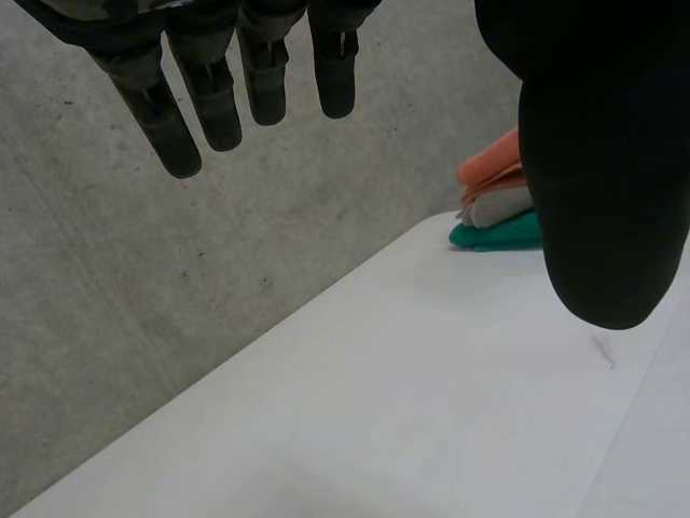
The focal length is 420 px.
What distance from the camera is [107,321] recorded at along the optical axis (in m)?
0.576

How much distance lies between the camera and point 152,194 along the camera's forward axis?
0.614 metres

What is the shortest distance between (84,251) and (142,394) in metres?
0.215

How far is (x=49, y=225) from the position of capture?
0.538 meters

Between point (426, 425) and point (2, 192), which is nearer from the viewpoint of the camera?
point (426, 425)

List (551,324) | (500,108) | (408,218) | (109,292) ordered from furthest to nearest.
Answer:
(500,108) → (408,218) → (109,292) → (551,324)

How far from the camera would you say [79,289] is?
1.829ft

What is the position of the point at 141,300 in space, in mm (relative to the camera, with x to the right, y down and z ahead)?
(-293, 54, 604)

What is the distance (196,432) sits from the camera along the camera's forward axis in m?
0.502

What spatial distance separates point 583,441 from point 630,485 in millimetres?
39

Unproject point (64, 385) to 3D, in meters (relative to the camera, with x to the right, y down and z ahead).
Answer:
(-0.366, 0.160, 0.545)

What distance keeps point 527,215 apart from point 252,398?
0.426 m

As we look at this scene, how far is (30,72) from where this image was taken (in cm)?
52.8

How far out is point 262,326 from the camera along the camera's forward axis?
0.719 meters

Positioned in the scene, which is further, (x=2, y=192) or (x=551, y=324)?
(x=2, y=192)

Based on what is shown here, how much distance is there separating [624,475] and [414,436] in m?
0.148

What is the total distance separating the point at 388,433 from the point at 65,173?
517mm

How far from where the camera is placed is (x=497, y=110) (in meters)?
1.164

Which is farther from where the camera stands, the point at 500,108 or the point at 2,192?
the point at 500,108

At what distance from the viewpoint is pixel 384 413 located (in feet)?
1.283

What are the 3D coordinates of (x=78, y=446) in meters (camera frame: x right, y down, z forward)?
(-0.353, 0.242, 0.553)

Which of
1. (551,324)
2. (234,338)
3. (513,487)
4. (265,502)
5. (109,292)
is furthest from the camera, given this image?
(234,338)

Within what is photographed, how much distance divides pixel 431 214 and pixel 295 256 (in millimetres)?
382
